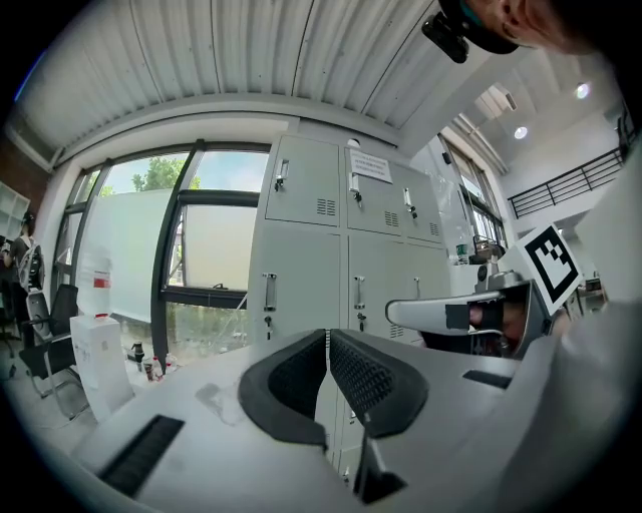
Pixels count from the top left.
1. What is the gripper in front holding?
Nothing
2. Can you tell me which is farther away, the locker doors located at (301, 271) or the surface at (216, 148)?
The surface at (216, 148) is further.
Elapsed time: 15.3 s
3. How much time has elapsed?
15.3 s
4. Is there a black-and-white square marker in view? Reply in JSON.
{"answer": "yes"}
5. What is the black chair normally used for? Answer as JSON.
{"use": "sitting"}
